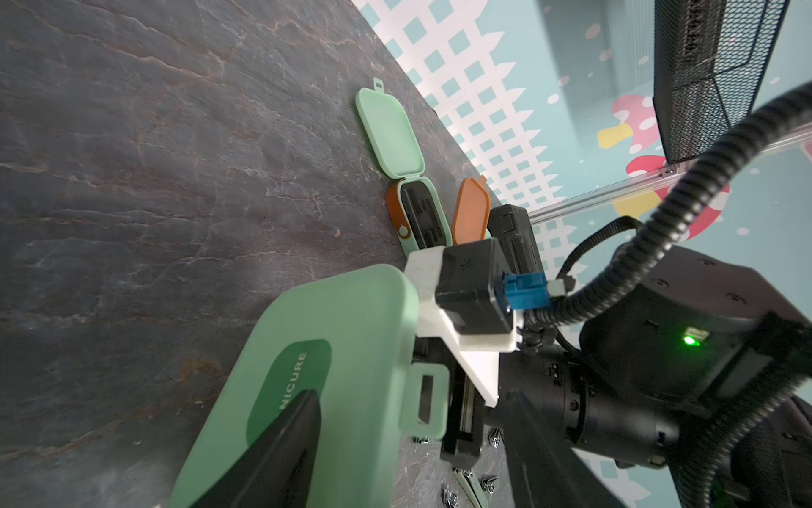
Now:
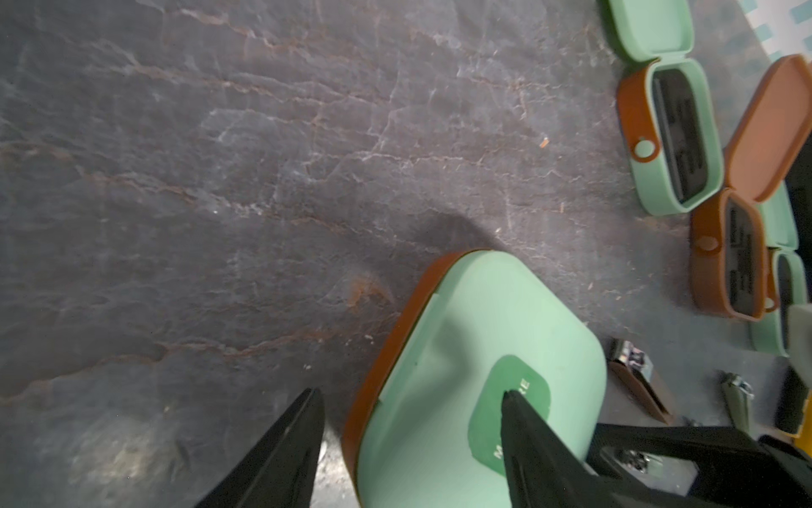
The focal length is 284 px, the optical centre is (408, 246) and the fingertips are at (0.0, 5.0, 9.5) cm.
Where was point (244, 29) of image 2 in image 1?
[65, 175]
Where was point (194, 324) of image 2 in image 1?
[6, 435]
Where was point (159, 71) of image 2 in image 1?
out of view
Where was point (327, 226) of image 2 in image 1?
[154, 320]
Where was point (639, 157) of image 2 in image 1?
[402, 236]
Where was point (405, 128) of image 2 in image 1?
[225, 236]
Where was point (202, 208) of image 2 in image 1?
[16, 327]
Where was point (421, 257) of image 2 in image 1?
[243, 329]
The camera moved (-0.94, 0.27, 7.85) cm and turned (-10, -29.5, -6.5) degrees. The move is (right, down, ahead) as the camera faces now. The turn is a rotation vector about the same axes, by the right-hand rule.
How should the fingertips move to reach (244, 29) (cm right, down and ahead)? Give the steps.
In image 1: (65, 175)
Lens distortion: small
With the camera's turn undone = (65, 175) rotated by (10, 29.5, 6.5) degrees = (299, 130)
Shift in y = 130 - 29 = 101 px
Pixels from centre = 130 - 246 = -116 px
Depth = (focal length · move down - pixels from centre · move ahead) / shift = (284 · 0.27 - (-116) · 7.85) / 101 = (76.68 - (-910.6)) / 101 = 987.28 / 101 = 9.8 cm
Right of the camera ≈ -5.7 cm
Down from the camera ≈ -7.0 cm
From the fingertips = (right, down, depth) - fingertips = (-5.7, -7.0, 9.8) - (0.0, 5.0, 9.5) = (-5.7, -12.0, 0.3) cm
Would the fingertips close on that exact spot? no
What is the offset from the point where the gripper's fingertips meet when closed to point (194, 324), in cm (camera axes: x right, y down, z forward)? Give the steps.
In image 1: (6, 435)
Lens distortion: small
With the camera's turn undone = (6, 435) rotated by (10, 29.5, 6.5) degrees = (277, 297)
Shift in x = 277 - 194 = 83 px
Pixels from centre = 277 - 408 = -131 px
Depth = (focal length · move right - pixels from centre · move ahead) / shift = (284 · (-0.94) - (-131) · 7.85) / 83 = (-266.96 - (-1028.35)) / 83 = 761.39 / 83 = 9.2 cm
Right of the camera = (x - centre x) · depth / focal length = (194 - 408) · 9.2 / 284 = -6.9 cm
Down from the camera = (y - centre y) · depth / focal length = (324 - 246) · 9.2 / 284 = 2.5 cm
From the fingertips = (right, down, depth) - fingertips = (-6.9, 2.5, 9.2) - (0.0, 5.0, 9.5) = (-6.9, -2.5, -0.3) cm
Would the fingertips close on that exact spot? no
